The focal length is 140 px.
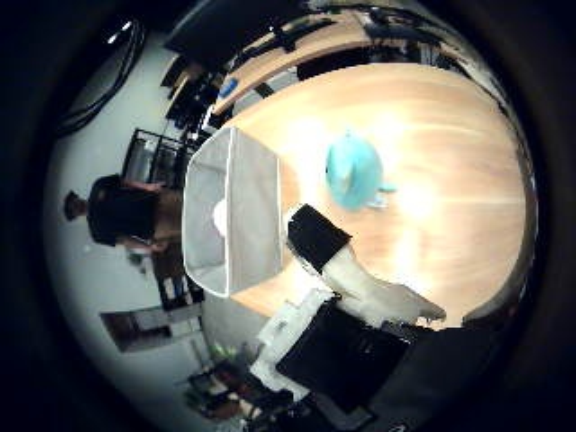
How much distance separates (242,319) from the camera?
146.9 centimetres

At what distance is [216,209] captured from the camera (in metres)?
0.333

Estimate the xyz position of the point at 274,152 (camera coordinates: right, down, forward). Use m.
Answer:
(-0.026, -0.165, 0.352)

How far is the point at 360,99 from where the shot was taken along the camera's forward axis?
243 millimetres

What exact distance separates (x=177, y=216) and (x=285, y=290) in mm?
1468

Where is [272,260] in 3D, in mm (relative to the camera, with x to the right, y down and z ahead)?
(-26, 109, 297)

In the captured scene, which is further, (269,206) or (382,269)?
(269,206)

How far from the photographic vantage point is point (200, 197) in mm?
378

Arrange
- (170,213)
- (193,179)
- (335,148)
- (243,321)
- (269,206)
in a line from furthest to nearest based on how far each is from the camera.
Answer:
(243,321) → (170,213) → (193,179) → (269,206) → (335,148)

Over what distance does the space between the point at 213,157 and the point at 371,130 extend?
1.380ft

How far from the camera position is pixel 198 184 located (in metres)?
0.373

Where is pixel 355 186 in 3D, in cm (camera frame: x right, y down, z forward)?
(9.2, -3.4, 16.0)

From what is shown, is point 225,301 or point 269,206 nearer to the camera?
point 269,206

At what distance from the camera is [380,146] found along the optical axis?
22.5 centimetres

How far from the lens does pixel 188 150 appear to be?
213.6cm

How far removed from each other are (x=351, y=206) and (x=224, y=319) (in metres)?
2.555

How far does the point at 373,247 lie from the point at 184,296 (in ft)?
9.503

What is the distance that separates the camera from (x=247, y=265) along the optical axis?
23.5 centimetres

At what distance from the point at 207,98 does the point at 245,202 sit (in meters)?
2.643

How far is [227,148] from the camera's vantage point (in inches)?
12.85

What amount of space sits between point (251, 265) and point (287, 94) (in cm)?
53.2

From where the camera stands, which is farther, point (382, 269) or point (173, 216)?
point (173, 216)

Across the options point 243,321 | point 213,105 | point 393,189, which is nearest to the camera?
point 393,189
